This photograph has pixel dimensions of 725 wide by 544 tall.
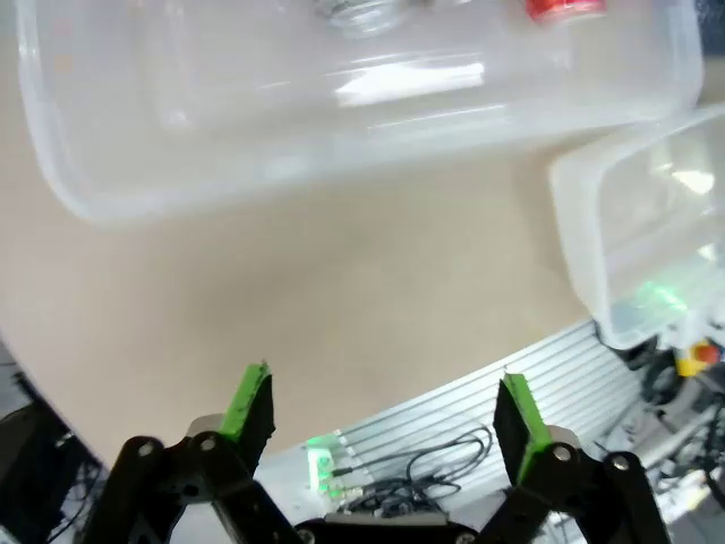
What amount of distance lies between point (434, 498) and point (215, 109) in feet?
2.566

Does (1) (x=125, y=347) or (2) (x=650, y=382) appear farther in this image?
(2) (x=650, y=382)

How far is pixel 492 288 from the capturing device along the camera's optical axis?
0.425 m

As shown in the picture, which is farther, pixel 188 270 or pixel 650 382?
pixel 650 382

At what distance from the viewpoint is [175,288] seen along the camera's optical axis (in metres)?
0.385

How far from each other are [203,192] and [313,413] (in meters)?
0.275

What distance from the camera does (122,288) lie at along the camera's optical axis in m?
0.378

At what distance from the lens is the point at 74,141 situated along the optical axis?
0.316 metres

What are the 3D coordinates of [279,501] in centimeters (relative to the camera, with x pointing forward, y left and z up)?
(55.0, 12.6, -33.7)

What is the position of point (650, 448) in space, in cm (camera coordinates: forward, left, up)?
(71.8, -66.0, -38.9)

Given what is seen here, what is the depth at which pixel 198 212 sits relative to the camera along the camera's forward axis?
0.361m

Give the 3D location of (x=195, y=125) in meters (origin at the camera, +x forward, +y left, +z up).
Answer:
(0.330, 0.150, 0.137)

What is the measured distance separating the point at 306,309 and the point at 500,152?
24.7 cm

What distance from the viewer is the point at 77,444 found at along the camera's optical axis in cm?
126.5

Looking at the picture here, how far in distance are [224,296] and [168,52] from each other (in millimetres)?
242

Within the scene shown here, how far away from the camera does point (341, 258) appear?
39.4 cm

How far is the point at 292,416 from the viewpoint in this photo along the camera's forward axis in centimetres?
46.2

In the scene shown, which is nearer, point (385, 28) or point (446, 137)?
point (385, 28)

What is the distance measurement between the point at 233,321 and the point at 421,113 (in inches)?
10.76

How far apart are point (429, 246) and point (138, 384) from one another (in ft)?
1.198

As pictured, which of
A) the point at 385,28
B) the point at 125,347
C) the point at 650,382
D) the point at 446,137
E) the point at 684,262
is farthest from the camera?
the point at 650,382

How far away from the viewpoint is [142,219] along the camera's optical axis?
0.355m

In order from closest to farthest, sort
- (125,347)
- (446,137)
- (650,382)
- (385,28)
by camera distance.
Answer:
(385,28), (446,137), (125,347), (650,382)
